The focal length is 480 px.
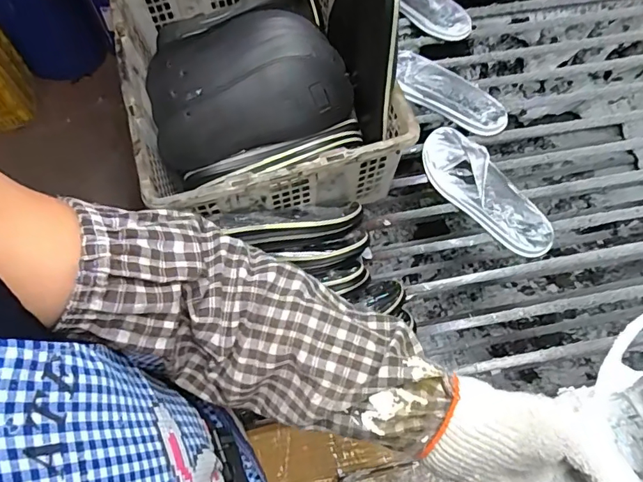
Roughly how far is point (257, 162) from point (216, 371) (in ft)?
1.223

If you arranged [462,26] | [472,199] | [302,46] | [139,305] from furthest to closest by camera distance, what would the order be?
[462,26] → [472,199] → [302,46] → [139,305]

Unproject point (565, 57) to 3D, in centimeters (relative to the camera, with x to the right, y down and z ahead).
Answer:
(54.6, -41.2, 106.5)

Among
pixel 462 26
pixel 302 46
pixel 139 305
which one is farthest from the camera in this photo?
pixel 462 26

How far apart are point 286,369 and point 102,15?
1.864 metres

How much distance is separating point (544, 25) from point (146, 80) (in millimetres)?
855

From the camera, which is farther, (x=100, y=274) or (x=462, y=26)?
(x=462, y=26)

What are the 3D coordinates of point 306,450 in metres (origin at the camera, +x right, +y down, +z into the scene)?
(-0.018, 0.257, 0.583)

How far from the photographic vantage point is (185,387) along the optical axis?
1.258 feet

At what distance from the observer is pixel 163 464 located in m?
0.292

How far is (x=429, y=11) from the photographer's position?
0.999 m

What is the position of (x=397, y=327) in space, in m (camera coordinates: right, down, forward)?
(0.059, 0.067, 0.367)

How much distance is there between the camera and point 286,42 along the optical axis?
655 millimetres

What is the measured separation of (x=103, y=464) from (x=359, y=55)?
2.035 feet

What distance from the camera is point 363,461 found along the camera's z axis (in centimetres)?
56.7

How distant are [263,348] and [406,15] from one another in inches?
34.75

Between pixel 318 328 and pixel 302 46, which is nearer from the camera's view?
pixel 318 328

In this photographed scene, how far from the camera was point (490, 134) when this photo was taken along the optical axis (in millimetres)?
860

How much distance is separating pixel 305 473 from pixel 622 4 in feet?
3.793

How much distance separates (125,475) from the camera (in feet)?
0.837

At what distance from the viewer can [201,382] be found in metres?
0.382

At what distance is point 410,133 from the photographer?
0.600 meters
